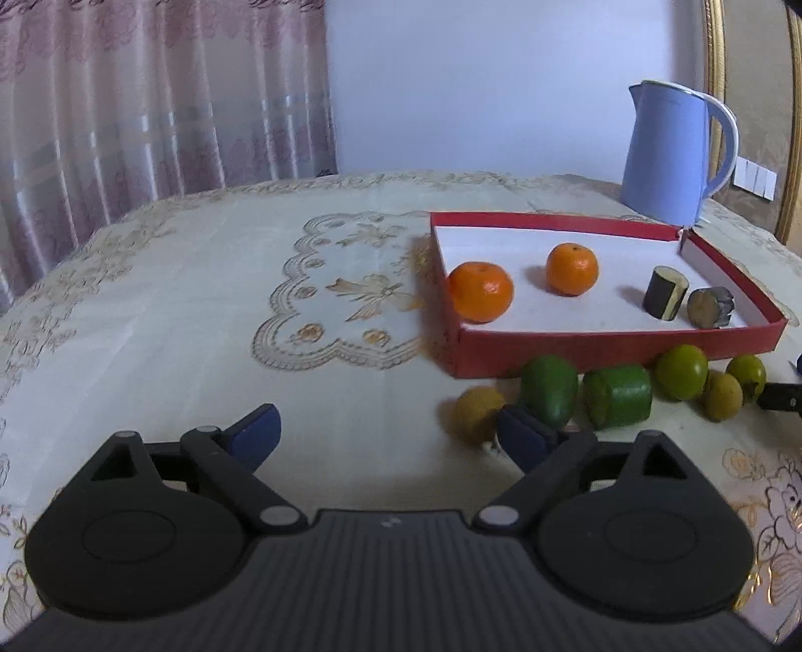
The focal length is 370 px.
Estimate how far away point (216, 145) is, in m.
0.82
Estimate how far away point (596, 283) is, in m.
0.29
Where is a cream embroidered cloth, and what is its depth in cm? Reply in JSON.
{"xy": [210, 306], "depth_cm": 27.7}
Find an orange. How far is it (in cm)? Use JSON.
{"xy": [480, 288], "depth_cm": 23.3}
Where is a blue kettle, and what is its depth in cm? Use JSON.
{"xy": [666, 184], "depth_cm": 44.0}
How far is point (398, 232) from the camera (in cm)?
38.8
